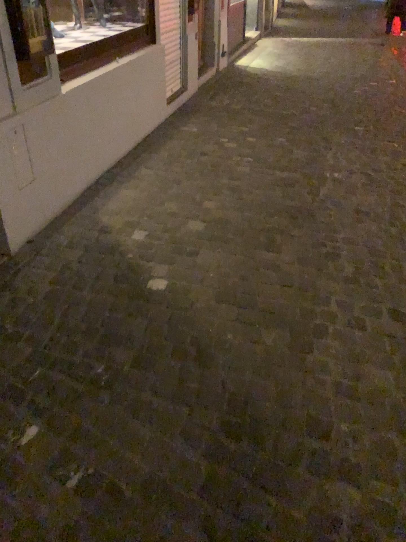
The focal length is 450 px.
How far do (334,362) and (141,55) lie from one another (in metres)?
3.05

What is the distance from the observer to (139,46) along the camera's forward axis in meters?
3.73

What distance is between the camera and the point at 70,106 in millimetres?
2648

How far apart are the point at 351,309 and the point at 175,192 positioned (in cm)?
147

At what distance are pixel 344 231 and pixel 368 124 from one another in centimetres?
251

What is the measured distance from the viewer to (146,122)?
3.97 m

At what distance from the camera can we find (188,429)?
149 centimetres

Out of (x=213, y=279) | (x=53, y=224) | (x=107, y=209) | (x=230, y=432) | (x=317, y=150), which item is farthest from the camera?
(x=317, y=150)

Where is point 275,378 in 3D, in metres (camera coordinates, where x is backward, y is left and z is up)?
(-1.69, -0.27, -0.42)

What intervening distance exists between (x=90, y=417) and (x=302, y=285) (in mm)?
1177

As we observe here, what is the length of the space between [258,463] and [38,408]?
2.47ft

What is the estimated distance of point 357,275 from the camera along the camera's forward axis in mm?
2297

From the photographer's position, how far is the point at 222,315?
1.97 meters

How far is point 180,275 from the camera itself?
222 centimetres

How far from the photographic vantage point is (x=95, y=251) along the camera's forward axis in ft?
7.71

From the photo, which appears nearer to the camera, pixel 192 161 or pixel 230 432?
pixel 230 432

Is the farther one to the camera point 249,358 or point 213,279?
point 213,279

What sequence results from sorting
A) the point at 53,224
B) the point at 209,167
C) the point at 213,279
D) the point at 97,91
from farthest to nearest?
the point at 209,167 → the point at 97,91 → the point at 53,224 → the point at 213,279

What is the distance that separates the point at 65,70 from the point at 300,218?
69.0 inches

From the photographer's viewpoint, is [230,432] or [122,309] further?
[122,309]

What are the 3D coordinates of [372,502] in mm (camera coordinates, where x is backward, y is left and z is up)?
(-1297, -487, -677)

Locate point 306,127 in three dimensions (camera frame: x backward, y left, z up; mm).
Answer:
(-4543, -1049, 1385)

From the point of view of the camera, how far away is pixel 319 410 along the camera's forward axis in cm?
157
